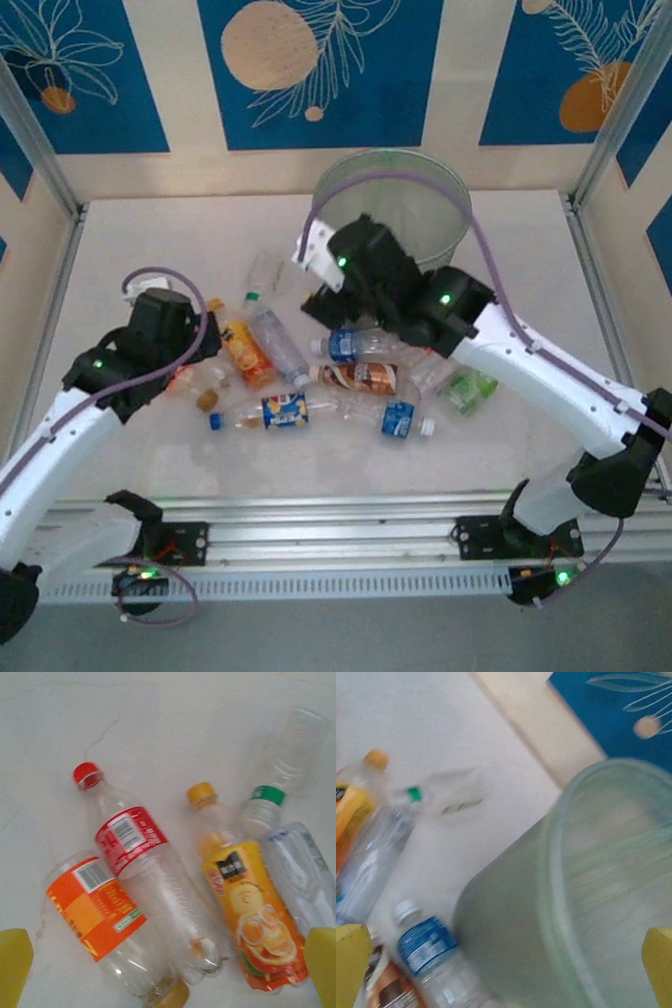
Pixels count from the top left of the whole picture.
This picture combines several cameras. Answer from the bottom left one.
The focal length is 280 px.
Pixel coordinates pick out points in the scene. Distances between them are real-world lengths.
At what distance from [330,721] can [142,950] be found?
410 mm

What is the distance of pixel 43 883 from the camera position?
287 mm

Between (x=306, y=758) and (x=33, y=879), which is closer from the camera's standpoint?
(x=33, y=879)

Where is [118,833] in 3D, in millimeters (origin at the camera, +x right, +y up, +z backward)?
(-45, 6, -249)

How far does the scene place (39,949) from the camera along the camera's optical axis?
0.867 ft

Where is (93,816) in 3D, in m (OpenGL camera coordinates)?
(-0.086, 0.028, -0.318)

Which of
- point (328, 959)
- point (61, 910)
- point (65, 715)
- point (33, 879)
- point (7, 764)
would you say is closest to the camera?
point (328, 959)

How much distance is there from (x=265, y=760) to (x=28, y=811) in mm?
280

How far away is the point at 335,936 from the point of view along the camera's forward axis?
82mm

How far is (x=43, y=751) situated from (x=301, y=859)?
1.067 feet

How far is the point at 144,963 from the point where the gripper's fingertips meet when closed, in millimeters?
161

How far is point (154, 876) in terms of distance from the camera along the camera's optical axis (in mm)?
249

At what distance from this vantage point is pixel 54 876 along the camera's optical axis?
234 mm

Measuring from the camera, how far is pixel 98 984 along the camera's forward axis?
256mm

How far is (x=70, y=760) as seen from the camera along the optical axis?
343mm

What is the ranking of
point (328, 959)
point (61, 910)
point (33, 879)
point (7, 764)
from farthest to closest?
point (7, 764) → point (33, 879) → point (61, 910) → point (328, 959)

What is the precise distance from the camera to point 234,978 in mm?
267

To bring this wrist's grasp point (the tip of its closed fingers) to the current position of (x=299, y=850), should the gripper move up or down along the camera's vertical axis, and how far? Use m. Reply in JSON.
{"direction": "up", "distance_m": 0.024}

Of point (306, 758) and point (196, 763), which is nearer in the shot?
point (306, 758)

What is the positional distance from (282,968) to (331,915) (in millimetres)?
74

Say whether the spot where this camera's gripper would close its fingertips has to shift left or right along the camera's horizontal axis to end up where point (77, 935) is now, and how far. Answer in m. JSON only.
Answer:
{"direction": "left", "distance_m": 0.077}

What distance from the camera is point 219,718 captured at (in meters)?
0.387

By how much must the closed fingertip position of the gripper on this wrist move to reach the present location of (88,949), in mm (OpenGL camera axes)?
(-66, -57, -134)

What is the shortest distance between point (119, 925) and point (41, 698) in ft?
1.096

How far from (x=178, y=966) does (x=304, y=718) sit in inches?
12.19

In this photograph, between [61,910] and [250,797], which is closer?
[61,910]

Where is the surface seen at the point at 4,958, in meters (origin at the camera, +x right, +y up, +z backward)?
(-0.048, -0.035, -0.079)
